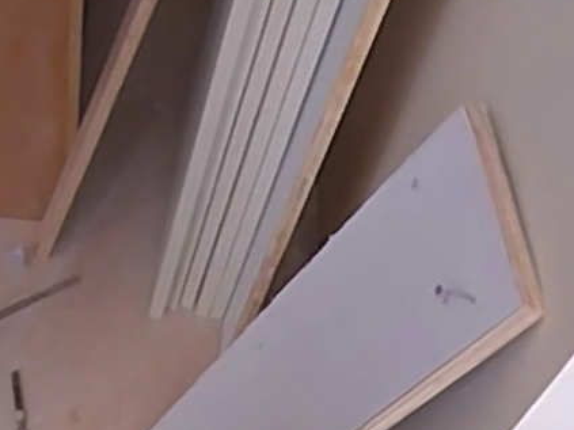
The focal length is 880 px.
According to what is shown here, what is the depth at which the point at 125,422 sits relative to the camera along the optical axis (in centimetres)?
115.5

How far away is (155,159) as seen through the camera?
150.9 centimetres

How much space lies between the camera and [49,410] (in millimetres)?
1136

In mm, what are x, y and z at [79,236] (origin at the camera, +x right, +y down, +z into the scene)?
(-321, 33, 1318)

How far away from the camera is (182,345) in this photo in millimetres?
1250

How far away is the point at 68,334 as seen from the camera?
122.0cm

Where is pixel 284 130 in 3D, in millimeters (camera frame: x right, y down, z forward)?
(-7, -99, 1057)

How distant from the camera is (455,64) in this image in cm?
93.7

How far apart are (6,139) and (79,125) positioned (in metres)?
0.11

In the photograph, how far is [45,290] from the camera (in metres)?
1.25

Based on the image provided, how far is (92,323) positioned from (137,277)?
4.18 inches

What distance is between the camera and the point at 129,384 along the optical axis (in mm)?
1194

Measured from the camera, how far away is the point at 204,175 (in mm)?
1086

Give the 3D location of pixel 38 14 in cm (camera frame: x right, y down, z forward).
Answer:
(-31.8, -25.8, 108.9)
